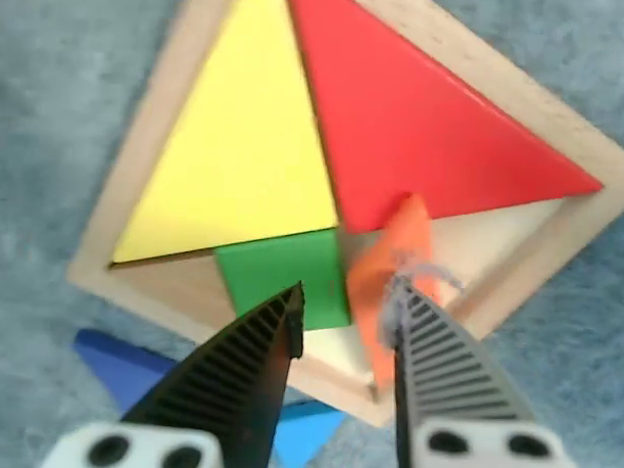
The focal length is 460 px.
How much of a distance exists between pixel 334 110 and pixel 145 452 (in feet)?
0.27

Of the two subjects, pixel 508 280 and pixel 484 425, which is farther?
pixel 508 280

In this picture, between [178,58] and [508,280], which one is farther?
[508,280]

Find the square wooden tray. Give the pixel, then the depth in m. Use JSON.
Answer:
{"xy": [563, 129], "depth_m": 0.115}

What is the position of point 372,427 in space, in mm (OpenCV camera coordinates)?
(24, 78, 186)

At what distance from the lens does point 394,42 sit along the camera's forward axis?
0.346ft

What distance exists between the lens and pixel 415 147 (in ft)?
0.38

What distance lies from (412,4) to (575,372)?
0.459 ft

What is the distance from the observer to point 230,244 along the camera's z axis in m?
0.14

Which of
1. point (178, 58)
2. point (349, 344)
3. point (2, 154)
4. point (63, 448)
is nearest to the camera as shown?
point (63, 448)

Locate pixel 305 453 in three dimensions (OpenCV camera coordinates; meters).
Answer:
(-0.002, 0.086, 0.182)

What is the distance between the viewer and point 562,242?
0.428 feet

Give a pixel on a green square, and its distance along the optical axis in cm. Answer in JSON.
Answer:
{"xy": [282, 277], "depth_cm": 13.8}

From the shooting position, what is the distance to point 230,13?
0.10 meters

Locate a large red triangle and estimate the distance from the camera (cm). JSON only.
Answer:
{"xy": [420, 119], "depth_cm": 11.4}

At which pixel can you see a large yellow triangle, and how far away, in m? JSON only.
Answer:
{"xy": [236, 149], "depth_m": 0.120}

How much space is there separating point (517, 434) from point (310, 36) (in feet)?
0.29

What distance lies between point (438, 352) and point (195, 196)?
0.07 m

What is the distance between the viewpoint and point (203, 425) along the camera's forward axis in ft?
0.28

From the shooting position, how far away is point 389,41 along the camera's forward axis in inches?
4.14

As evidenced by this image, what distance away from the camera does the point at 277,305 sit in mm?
119
